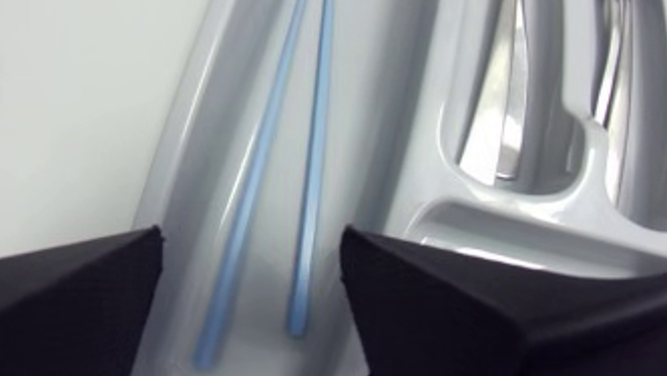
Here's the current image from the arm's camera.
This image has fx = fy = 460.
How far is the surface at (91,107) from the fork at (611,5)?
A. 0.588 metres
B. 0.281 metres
B. 0.281 metres
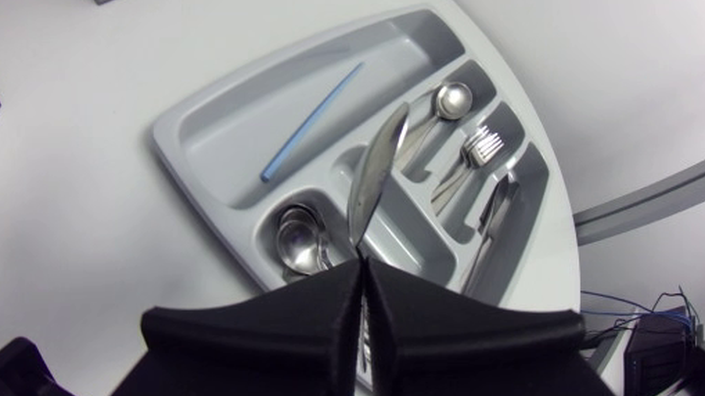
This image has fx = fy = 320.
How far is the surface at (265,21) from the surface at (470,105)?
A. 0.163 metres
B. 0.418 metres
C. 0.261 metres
C. 0.261 metres
